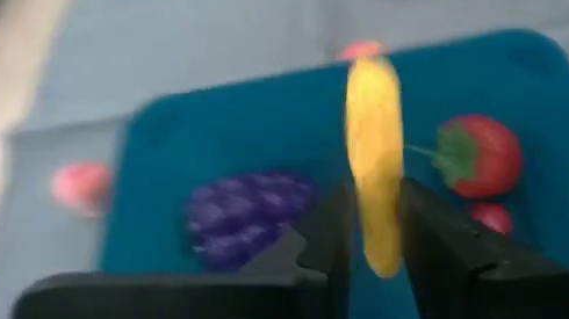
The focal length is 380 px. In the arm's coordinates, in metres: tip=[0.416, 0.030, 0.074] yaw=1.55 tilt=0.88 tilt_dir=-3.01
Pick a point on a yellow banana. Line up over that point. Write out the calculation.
Yellow banana: pixel (372, 178)
Where the gripper would land: (375, 191)
Error right in the picture ~ 0.000 m
Error up in the picture ~ 0.001 m
Picture right, in the arm's axes = (cos(yaw), sin(yaw)) = (cos(1.55), sin(1.55)) = (0.021, 1.000)
Picture up, in the arm's axes = (-sin(yaw), cos(yaw)) = (-1.000, 0.021)
Move = error right * picture right + error up * picture up = 0.000 * (0.021, 1.000) + 0.001 * (-1.000, 0.021) = (-0.001, 0.000) m
Goal = tip + move = (0.416, 0.030) + (-0.001, 0.000) = (0.415, 0.030) m
Distance to move = sqrt((-0.001)**2 + 0.000**2) = 0.001 m
Lined up to begin with (within 0.02 m)? 0.001 < 0.02, so yes
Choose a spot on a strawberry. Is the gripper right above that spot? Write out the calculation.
Strawberry: pixel (480, 154)
Where the gripper would land: (375, 191)
Error right in the picture ~ 0.041 m
Error up in the picture ~ 0.032 m
Picture right, in the arm's axes = (cos(yaw), sin(yaw)) = (cos(1.55), sin(1.55)) = (0.021, 1.000)
Picture up, in the arm's axes = (-sin(yaw), cos(yaw)) = (-1.000, 0.021)
Move = error right * picture right + error up * picture up = 0.041 * (0.021, 1.000) + 0.032 * (-1.000, 0.021) = (-0.031, 0.042) m
Goal = tip + move = (0.416, 0.030) + (-0.031, 0.042) = (0.385, 0.072) m
Distance to move = sqrt((-0.031)**2 + 0.042**2) = 0.052 m
Lined up (within 0.02 m)? 0.052 >= 0.02, so no
